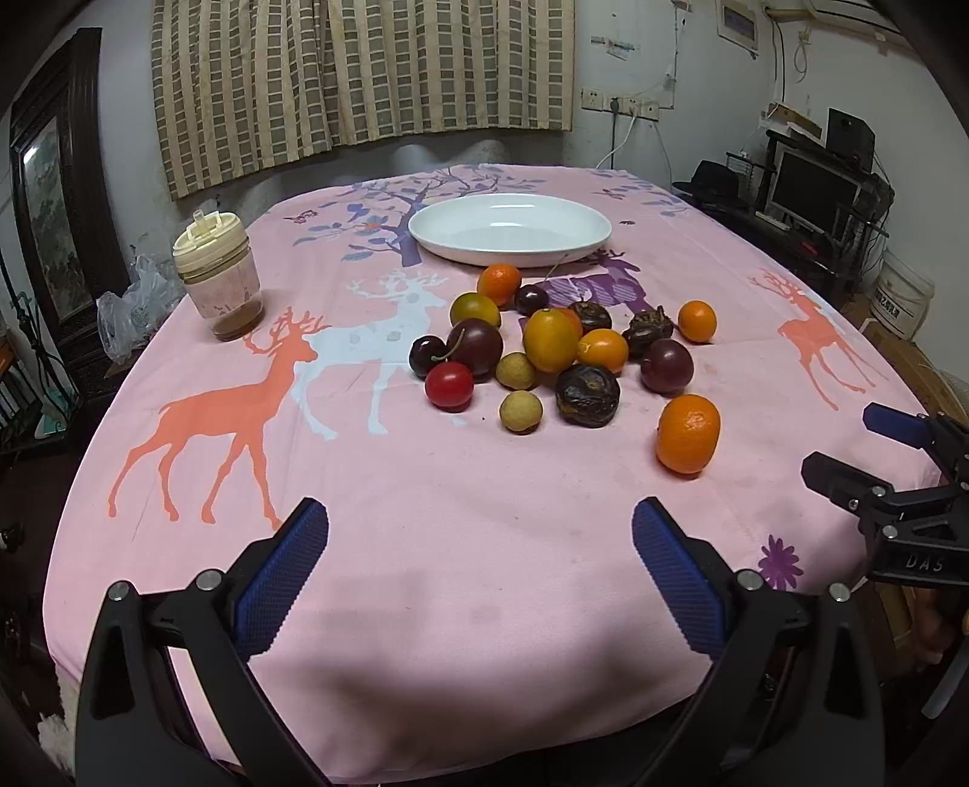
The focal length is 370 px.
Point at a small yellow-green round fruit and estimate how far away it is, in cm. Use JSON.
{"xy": [519, 411], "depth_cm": 22.1}
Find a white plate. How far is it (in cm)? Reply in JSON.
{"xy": [522, 230], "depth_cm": 46.9}
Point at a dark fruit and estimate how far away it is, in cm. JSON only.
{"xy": [587, 391], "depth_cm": 22.5}
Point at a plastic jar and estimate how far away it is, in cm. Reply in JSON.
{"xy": [213, 255], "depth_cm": 25.8}
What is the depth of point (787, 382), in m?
0.249
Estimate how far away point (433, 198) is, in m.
0.597
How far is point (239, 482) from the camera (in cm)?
20.3
